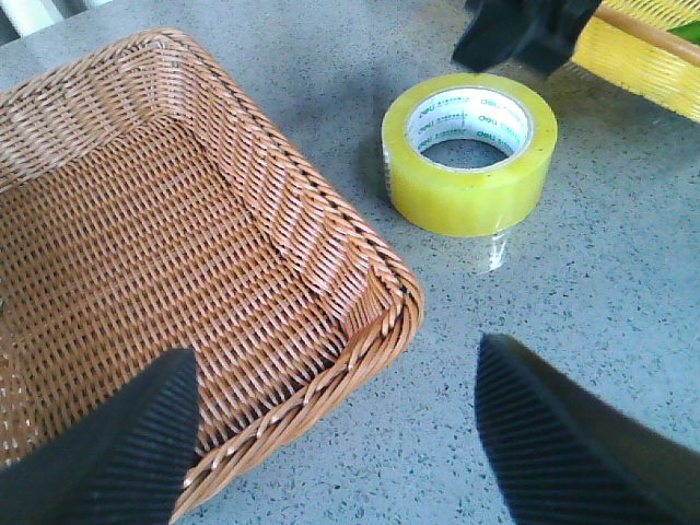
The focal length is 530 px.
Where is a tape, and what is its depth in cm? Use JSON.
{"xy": [492, 109], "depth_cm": 38.0}
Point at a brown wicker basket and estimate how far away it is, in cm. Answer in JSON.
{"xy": [166, 223], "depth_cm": 37.5}
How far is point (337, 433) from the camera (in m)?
0.290
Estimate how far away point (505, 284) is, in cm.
33.1
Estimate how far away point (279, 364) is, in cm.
30.2
